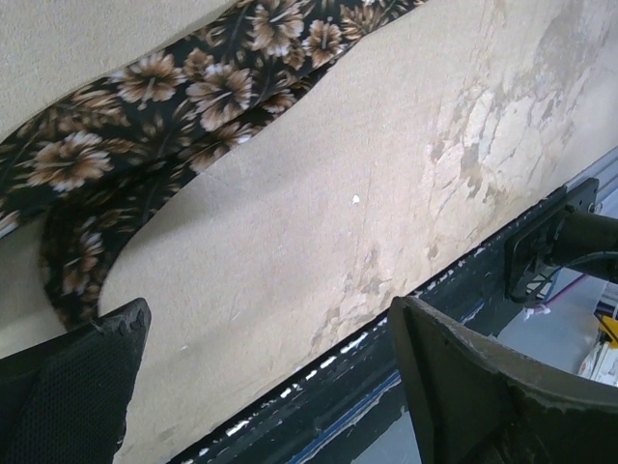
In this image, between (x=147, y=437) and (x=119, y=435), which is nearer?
(x=119, y=435)

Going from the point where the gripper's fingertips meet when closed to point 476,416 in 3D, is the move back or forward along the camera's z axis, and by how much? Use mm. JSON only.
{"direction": "back", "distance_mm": 56}

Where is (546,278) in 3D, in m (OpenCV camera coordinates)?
(0.266, 0.053, 0.469)

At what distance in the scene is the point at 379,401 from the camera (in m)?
0.323

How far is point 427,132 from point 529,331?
365 mm

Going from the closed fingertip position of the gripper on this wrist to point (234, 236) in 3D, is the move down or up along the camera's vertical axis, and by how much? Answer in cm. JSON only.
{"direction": "up", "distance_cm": 2.4}

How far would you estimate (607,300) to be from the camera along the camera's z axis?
27.61 inches

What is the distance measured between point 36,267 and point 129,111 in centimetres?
6.5

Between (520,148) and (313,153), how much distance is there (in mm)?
242

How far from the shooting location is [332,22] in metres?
0.189

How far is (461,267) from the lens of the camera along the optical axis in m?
0.355

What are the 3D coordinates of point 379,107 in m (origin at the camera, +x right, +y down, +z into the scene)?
(0.039, -0.070, 0.236)

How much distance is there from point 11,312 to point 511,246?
1.283 feet

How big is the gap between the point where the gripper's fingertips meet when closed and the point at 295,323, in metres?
0.103

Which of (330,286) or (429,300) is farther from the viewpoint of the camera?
(429,300)

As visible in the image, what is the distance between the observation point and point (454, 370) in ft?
0.342

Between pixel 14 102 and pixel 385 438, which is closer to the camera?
pixel 14 102

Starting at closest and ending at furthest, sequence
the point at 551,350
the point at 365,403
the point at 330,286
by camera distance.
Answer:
the point at 330,286
the point at 365,403
the point at 551,350

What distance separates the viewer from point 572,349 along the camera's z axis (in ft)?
2.275

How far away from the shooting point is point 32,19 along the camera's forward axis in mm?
125

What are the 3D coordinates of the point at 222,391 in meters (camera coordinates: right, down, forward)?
(-0.047, 0.087, 0.224)

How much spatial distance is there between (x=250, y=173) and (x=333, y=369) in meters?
0.155

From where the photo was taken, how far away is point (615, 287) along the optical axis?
27.57 inches

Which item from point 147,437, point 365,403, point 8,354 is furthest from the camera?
point 365,403

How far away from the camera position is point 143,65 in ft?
0.484

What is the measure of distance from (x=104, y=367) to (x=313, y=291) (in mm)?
147

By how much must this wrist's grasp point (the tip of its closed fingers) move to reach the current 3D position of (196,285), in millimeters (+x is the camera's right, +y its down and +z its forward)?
(-41, -1, 45)
